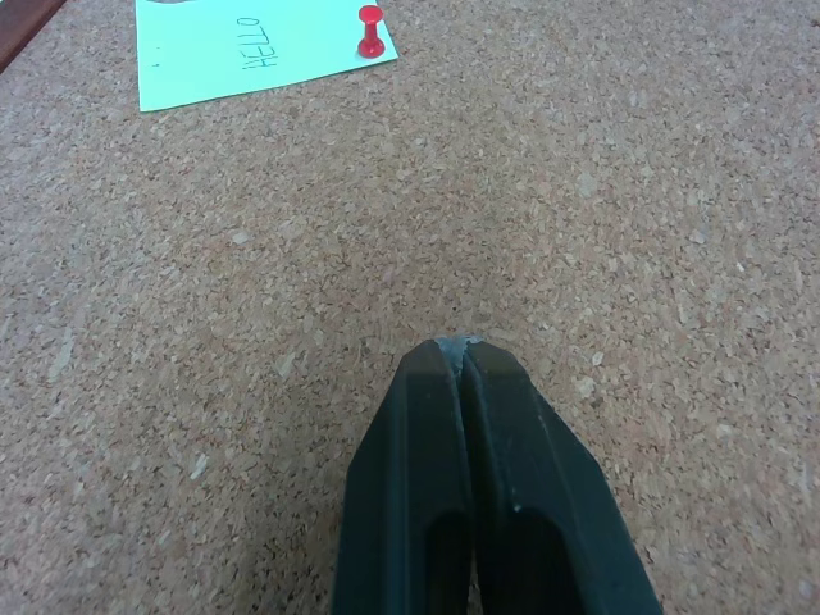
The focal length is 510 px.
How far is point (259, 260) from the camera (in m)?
0.119
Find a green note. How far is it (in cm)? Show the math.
Pixel: (245, 58)
Opposite edges: (136, 56), (395, 47)
Size in pixels = √((395 - 136)² + (56 - 47)²) = 259 px
Actual size ≈ 8.1 cm
Distance = focal length · actual size / size in pixels = 510 · 8.1 / 259 = 15.9 cm
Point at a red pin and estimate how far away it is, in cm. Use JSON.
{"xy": [373, 30], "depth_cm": 14.4}
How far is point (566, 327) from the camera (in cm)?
11.0
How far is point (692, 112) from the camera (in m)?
0.139
